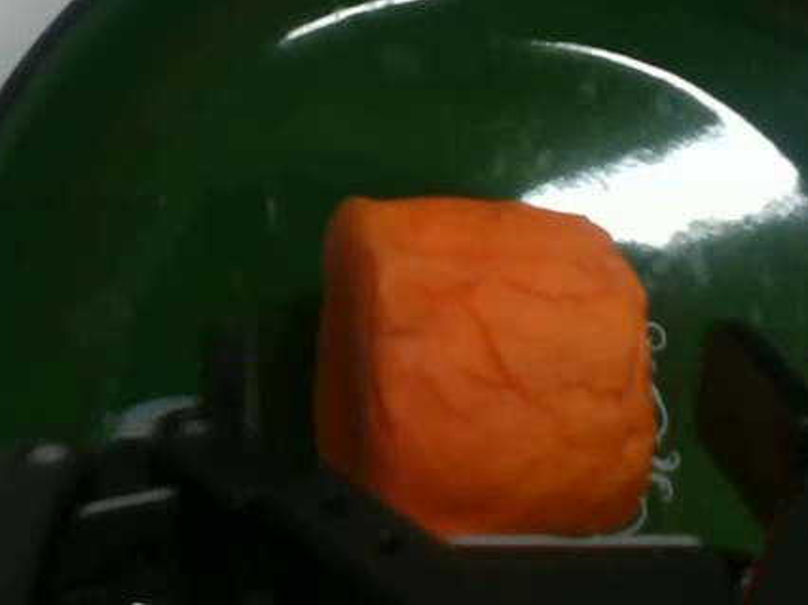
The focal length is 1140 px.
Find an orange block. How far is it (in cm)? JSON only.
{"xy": [478, 359], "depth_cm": 17.3}
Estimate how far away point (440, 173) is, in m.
0.230
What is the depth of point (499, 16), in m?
0.241
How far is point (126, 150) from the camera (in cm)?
22.7
